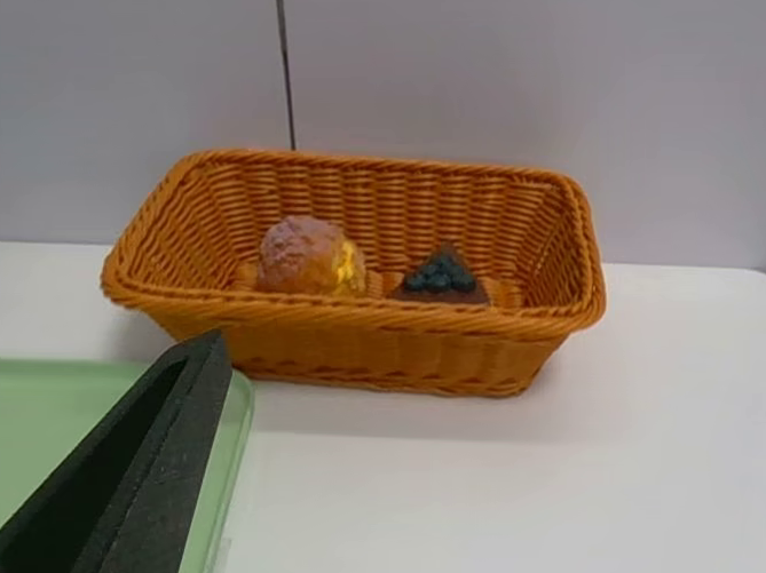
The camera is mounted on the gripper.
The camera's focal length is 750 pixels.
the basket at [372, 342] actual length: 11.4 inches
